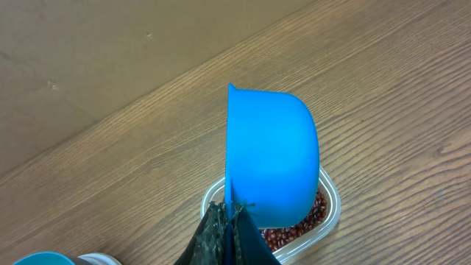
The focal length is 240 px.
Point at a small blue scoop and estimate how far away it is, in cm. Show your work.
Pixel: (272, 148)
Edges: (226, 155), (318, 158)
Apparent span = √((318 − 226)² + (158 − 155)²) = 92 px
Real span ≈ 4.1 cm
Depth = focal length × real span ÷ apparent span = 240 × 4.1 ÷ 92 = 10.7 cm
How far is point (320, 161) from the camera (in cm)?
36.1
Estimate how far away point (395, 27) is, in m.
0.437
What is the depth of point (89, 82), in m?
0.436
